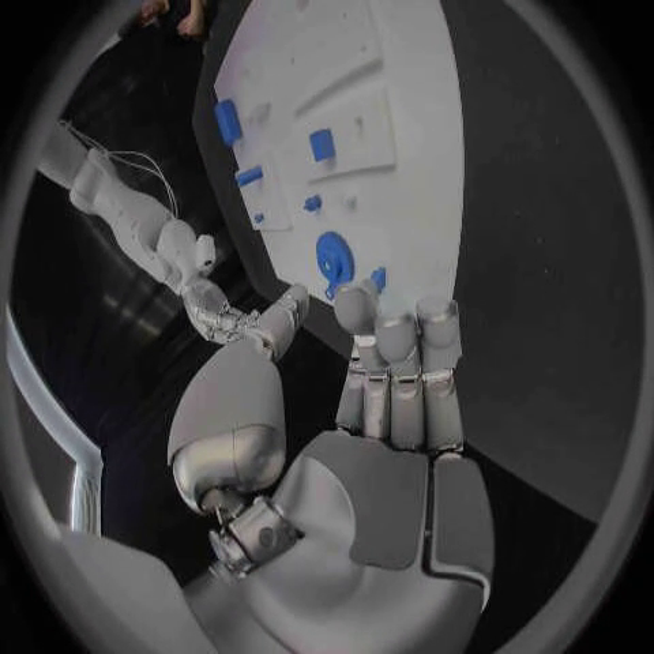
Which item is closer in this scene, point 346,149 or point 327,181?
point 346,149

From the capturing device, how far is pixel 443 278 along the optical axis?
0.146m

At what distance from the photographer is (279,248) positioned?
34.4 cm

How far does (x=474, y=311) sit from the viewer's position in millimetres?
139

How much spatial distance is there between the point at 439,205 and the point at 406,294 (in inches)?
3.41

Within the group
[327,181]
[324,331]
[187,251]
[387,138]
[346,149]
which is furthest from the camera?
[324,331]

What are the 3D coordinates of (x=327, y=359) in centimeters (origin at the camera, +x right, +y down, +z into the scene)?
(-1.6, 11.1, 76.7)

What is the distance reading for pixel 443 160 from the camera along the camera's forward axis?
95mm

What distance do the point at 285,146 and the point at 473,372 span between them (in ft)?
1.017

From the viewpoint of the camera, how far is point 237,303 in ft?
4.190

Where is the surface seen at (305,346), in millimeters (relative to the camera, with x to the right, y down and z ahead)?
(-118, 76, 841)

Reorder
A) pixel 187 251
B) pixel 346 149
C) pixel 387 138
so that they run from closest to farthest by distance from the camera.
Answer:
pixel 387 138 → pixel 346 149 → pixel 187 251

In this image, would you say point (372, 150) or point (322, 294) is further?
point (322, 294)

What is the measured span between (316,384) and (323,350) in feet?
0.461

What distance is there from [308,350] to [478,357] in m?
0.718

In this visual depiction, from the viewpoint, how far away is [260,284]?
1.940 feet

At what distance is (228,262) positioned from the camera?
3.835 feet

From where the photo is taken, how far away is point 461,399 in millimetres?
199

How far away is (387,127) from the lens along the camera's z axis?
10.3cm

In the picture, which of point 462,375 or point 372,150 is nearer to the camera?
point 372,150

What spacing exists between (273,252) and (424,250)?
318mm

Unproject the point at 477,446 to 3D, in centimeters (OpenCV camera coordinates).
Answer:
(22.2, 14.6, 20.5)

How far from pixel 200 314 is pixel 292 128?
11.04 inches
